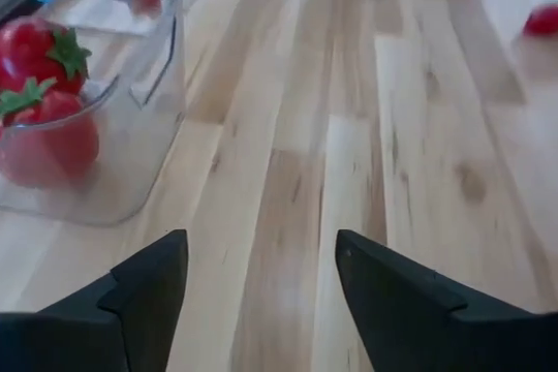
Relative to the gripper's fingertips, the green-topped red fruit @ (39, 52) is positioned 16.3 centimetres left, 6.8 centimetres up and 18.1 centimetres forward.
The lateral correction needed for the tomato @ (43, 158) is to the left.
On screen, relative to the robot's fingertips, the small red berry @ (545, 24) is higher.
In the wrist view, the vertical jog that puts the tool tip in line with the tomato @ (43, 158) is 0.1 centimetres up.
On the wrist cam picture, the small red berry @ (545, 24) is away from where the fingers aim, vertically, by 9.9 centimetres up.
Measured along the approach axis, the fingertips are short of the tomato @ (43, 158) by 11.0 centimetres.
